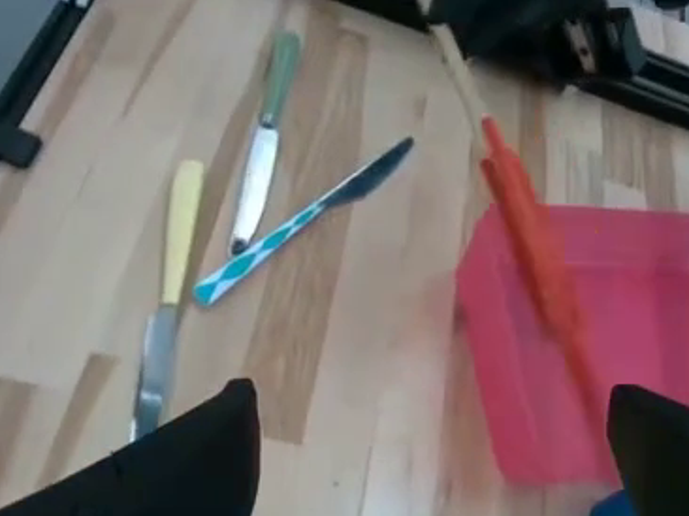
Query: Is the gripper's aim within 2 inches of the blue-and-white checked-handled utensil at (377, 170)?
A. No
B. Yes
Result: B.
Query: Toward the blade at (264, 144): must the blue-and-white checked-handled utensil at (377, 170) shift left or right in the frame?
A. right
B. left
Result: B.
